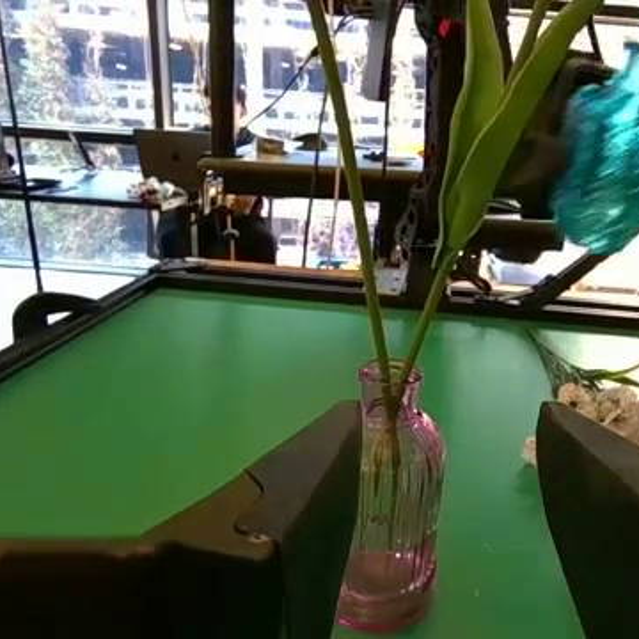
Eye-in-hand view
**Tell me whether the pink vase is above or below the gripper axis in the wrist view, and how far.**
About 16 cm down.

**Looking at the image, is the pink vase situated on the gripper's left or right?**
Going by the photo, left.

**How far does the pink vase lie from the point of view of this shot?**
Looks like 27 cm.

